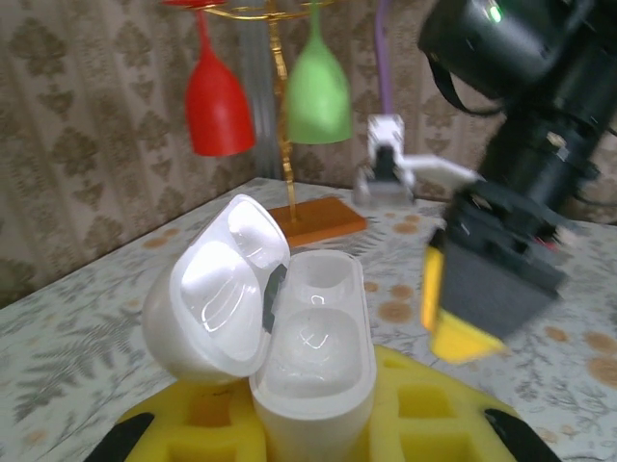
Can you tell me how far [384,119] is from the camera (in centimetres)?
22.7

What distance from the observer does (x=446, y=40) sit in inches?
7.67

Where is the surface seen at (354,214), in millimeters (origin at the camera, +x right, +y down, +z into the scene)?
(72, -30, 637)

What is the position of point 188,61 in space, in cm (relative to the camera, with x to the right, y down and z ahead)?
(-22.7, -31.5, 68.8)

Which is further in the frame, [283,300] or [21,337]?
[21,337]

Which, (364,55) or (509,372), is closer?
(509,372)

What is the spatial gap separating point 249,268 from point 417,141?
0.719m

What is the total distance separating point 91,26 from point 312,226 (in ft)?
1.416

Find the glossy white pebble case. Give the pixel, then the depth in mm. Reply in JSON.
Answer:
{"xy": [310, 357], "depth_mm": 65}

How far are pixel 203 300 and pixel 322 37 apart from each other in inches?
31.11

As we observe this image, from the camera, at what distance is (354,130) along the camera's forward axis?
2.599 ft

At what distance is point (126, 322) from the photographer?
43.7cm

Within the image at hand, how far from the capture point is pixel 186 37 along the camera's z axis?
26.52 inches

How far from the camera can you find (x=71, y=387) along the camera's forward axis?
354mm

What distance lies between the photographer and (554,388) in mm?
324

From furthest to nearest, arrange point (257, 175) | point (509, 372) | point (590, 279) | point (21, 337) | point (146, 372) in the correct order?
point (257, 175) → point (590, 279) → point (21, 337) → point (146, 372) → point (509, 372)

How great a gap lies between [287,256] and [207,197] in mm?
729

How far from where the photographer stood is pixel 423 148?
73.7 cm
